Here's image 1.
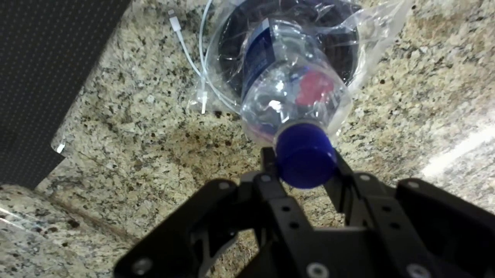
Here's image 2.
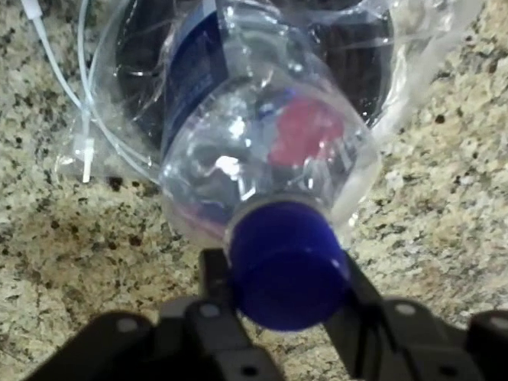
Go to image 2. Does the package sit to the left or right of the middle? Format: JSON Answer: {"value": "right"}
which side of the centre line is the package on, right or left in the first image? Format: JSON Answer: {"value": "right"}
